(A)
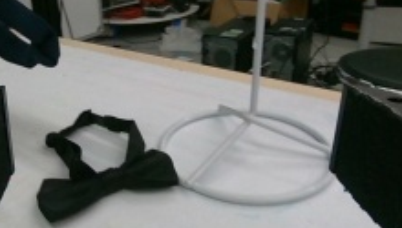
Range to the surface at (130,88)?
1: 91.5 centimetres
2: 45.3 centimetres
2
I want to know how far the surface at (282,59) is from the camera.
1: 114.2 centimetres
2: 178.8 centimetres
2
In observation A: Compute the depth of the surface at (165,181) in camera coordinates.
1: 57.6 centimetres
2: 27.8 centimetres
2
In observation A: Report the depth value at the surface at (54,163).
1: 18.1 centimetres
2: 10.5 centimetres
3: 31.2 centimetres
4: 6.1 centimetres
3
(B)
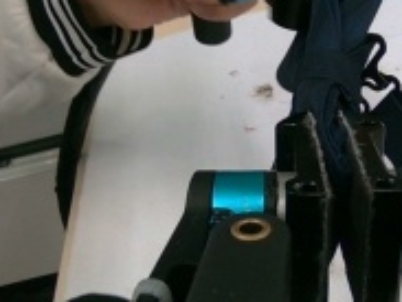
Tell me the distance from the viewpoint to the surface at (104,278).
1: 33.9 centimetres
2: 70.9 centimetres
1
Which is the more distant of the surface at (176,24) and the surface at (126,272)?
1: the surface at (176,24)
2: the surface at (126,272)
1
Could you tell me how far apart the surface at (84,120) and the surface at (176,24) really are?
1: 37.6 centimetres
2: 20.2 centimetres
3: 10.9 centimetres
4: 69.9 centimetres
2
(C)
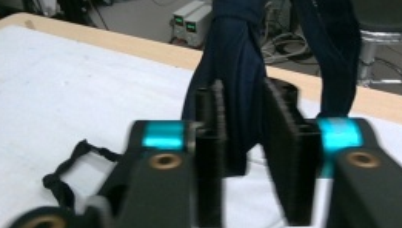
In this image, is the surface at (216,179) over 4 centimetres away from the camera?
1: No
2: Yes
2
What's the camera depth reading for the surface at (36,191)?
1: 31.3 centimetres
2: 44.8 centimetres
1
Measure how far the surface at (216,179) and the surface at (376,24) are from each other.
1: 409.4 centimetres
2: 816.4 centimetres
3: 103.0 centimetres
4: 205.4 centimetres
3
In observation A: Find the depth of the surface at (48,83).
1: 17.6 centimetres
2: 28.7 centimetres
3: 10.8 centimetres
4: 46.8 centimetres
4
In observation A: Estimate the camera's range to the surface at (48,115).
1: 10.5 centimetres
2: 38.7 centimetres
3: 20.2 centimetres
2
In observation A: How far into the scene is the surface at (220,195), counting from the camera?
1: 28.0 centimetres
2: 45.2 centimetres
1
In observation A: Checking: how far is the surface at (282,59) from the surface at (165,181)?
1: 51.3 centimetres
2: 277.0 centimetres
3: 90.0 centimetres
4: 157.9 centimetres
4
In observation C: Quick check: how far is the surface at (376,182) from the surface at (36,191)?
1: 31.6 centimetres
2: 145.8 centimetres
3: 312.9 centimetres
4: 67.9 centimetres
1
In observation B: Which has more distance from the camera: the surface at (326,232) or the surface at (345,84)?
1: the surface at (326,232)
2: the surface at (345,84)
2
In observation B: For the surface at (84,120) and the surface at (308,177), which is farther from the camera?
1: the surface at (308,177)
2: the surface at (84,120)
2
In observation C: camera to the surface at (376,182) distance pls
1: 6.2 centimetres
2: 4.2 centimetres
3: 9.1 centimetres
1
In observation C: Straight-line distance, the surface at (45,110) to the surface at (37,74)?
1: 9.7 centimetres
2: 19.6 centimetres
1
